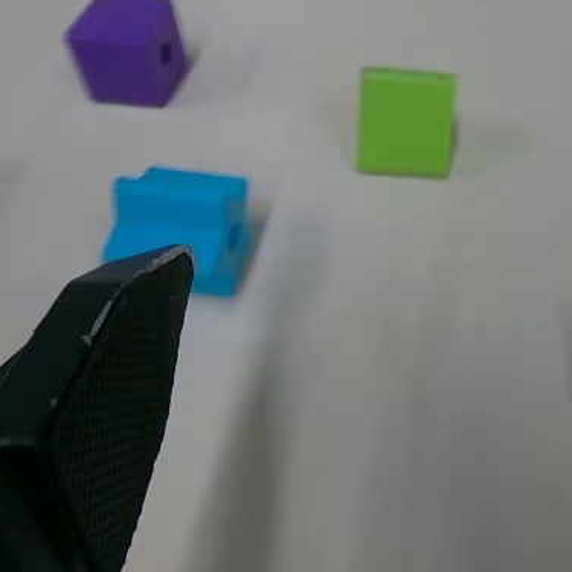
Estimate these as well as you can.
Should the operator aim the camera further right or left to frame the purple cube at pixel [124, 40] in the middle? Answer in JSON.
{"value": "left"}
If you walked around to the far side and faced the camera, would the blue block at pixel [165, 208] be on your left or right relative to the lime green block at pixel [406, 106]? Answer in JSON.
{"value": "right"}
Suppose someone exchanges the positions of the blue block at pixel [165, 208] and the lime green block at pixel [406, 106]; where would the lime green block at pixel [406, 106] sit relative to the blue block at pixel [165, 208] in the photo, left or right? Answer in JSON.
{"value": "left"}
